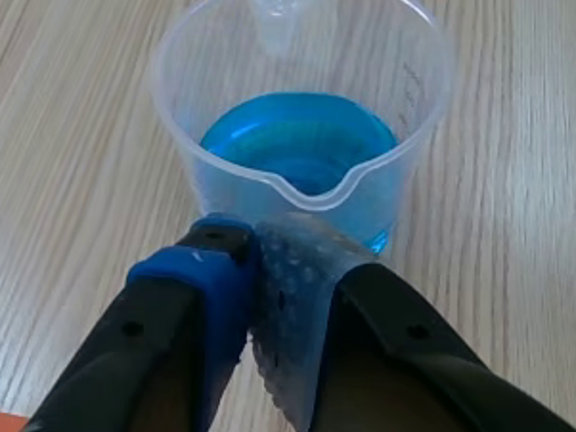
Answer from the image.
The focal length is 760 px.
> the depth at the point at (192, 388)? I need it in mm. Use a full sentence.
In camera coordinates, the point at (192, 388) has a depth of 92 mm.
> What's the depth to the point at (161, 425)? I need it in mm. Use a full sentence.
Measured from the camera, the point at (161, 425) is 78 mm away.
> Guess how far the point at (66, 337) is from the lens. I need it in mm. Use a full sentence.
From where the picture was taken, the point at (66, 337) is about 280 mm away.
